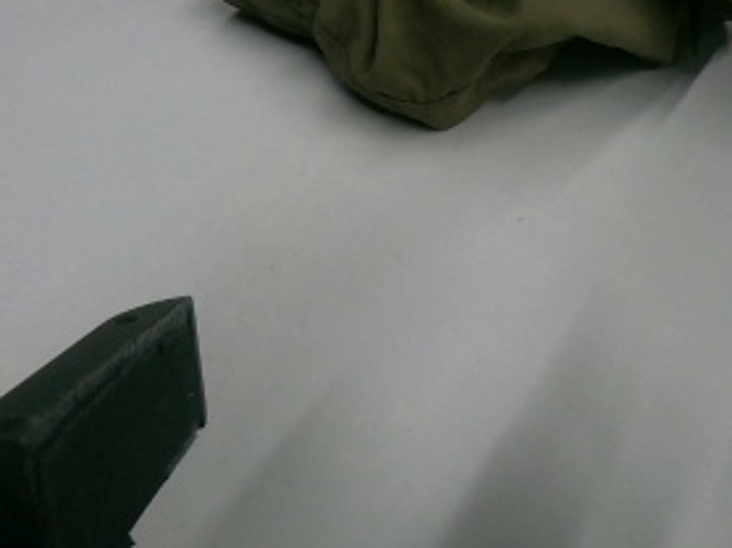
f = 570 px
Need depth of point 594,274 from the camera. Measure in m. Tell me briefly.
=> From where the picture was taken, point 594,274 is about 0.16 meters away.
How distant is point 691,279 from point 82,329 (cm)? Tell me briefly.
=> A straight line from point 82,329 to point 691,279 would be 17 centimeters long.
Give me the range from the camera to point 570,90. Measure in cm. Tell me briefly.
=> Point 570,90 appears at a camera distance of 21 centimeters.
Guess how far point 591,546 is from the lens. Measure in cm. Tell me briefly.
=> The camera sees point 591,546 at a depth of 12 centimeters.
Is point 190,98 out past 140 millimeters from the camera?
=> Yes
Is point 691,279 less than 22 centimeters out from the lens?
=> Yes
